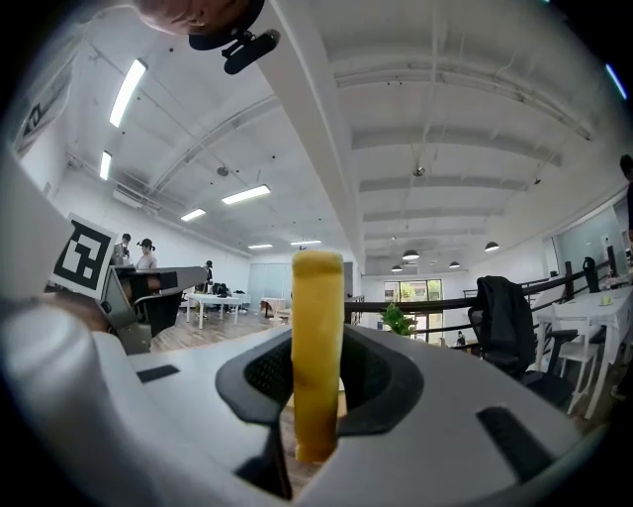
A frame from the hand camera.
I want to know how far pixel (208, 229) is from pixel (322, 211). Report lengths in metres. Round it.
Answer: 4.5 meters
Which lies at a shorter distance from the camera: pixel (291, 226) or pixel (258, 206)?
Answer: pixel (258, 206)
How far away from the viewer does pixel (372, 139) sit? Report lengths in metres. Round it.
Answer: 2.2 meters
Tell me if pixel (342, 132) is beyond 1.2 meters from the camera.
Answer: yes
So how far away from us is pixel (208, 229) in this picture? Report lengths in metres. Round it.
Answer: 5.1 meters
Where along the depth axis is pixel (267, 316), counting from the camera? Report lengths in metres. Round it.
Answer: 5.5 meters
